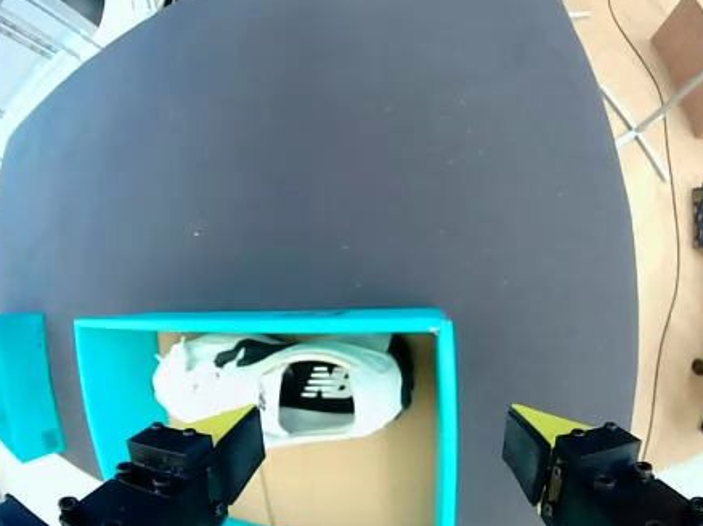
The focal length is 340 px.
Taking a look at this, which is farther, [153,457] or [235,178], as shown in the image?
[235,178]

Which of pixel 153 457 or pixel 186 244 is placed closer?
pixel 153 457

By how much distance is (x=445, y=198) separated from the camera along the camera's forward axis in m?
0.337

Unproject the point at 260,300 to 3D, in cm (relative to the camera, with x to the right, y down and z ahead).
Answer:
(-10.3, 4.1, 37.2)

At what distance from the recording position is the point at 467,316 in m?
0.322

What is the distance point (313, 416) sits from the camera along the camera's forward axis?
286 millimetres

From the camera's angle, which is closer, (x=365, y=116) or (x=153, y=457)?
(x=153, y=457)

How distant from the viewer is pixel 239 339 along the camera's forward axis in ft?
1.061

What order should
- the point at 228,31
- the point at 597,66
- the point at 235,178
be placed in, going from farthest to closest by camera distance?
the point at 597,66 > the point at 228,31 > the point at 235,178

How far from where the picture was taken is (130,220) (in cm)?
43.6

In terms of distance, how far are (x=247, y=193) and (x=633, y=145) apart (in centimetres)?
137.8

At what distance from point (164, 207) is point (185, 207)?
0.138 ft

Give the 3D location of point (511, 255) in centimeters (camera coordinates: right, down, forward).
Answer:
(16.1, -0.9, 31.7)

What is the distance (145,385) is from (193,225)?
0.218 metres

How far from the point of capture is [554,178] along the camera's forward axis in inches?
12.33

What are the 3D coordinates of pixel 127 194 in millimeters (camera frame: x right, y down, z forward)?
(-355, -111, 444)

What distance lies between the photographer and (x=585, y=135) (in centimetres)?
30.8

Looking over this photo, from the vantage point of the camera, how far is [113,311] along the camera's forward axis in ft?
1.418

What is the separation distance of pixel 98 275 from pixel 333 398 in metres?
0.444

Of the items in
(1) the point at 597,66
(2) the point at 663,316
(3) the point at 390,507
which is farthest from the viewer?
(1) the point at 597,66

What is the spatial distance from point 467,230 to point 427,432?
21.5 centimetres

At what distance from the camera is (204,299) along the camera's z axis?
1.280 feet

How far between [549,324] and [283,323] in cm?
26.2
